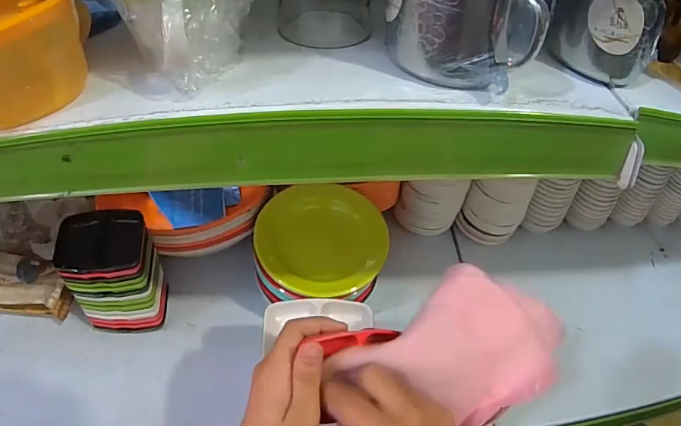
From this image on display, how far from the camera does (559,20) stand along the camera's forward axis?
0.971 feet

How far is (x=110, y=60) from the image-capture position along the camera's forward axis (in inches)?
11.16

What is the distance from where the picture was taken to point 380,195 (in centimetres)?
60.6

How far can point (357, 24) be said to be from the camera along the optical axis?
1.003ft

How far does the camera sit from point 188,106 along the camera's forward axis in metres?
0.24

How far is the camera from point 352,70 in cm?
27.6

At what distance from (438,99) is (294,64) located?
9.0cm

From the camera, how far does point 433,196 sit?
582 mm

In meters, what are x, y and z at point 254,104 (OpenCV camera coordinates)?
(-0.045, -0.059, 0.244)

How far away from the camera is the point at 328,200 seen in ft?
1.66

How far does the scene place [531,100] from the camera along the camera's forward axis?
267 mm

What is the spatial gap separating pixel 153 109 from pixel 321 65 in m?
0.10

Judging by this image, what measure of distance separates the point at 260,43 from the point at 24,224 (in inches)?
14.67

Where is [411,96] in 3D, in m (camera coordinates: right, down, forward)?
(0.042, -0.066, 0.257)

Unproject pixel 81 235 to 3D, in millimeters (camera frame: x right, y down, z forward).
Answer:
(-271, 22, 440)

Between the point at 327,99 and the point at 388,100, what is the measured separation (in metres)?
0.03
